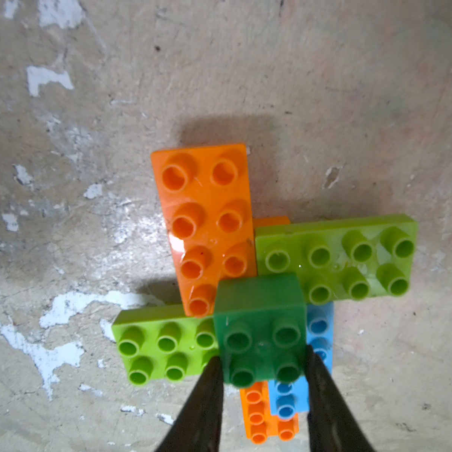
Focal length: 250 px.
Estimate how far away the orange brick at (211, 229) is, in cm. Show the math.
Real size ≈ 3.0 cm
Opposite edges: (168, 235), (252, 224)
Size in the image = √((252 − 168)² + (235 − 224)²) = 85 px
Distance from the camera = focal length × real size ÷ size in the image = 250 × 3.0 ÷ 85 = 8.8 cm
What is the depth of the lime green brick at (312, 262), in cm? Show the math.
Real size ≈ 6.0 cm
Opposite edges: (257, 268), (413, 254)
Size in the image = √((413 − 257)² + (268 − 254)²) = 157 px
Distance from the camera = focal length × real size ÷ size in the image = 250 × 6.0 ÷ 157 = 9.6 cm
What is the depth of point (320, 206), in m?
0.114
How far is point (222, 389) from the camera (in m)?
0.090
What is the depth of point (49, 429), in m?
0.155
